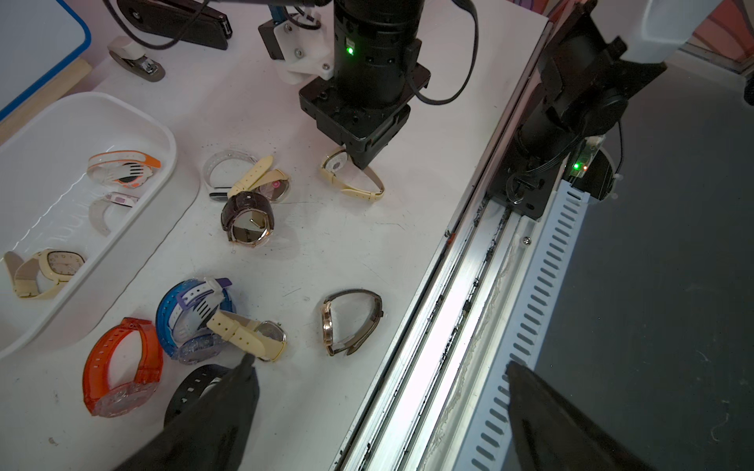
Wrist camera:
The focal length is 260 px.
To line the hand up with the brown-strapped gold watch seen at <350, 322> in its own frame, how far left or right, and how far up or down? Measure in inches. Aligning the claw with the brown-strapped gold watch seen at <350, 322> in the gripper's frame takes 1.1 in to the left and 4.7 in down.
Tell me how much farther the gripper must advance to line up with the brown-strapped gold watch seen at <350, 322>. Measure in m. The brown-strapped gold watch seen at <350, 322> is 0.148 m ahead.
